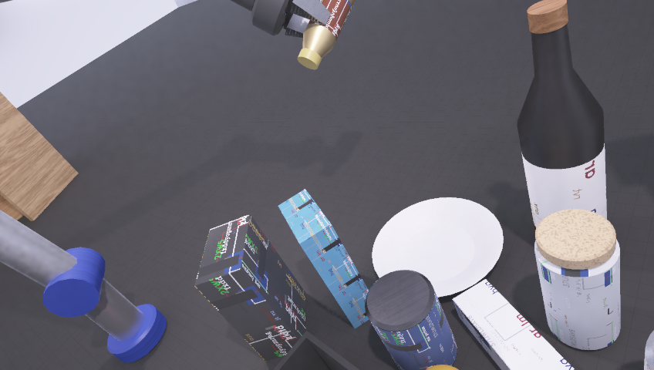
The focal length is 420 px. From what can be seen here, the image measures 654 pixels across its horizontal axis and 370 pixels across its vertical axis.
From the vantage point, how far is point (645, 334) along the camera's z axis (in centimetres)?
41.0

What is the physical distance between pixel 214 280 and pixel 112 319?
0.281m

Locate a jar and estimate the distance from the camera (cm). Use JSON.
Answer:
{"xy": [580, 277], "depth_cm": 35.0}

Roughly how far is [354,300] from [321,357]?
78 mm

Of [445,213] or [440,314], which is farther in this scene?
[445,213]

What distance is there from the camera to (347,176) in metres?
0.825

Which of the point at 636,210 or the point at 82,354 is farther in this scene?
the point at 82,354

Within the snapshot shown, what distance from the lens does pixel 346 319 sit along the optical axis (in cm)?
56.6

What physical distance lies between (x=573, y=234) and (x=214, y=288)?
37.0cm

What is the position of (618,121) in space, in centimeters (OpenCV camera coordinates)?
(45.0, -9.8, 64.1)

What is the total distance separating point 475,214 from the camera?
59.2cm

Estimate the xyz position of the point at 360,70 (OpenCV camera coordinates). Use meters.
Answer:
(0.097, -0.332, 1.204)

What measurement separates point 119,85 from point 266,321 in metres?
2.496

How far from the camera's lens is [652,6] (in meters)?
0.844

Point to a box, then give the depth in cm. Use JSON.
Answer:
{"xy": [327, 254], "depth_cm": 47.6}

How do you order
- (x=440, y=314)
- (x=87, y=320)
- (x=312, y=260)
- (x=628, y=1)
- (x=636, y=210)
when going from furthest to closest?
(x=628, y=1) → (x=87, y=320) → (x=636, y=210) → (x=312, y=260) → (x=440, y=314)

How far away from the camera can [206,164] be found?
1141 millimetres

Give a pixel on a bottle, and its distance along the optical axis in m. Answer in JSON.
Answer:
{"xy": [560, 123], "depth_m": 0.388}

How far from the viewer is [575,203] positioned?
1.431 ft

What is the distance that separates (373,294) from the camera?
44.0cm
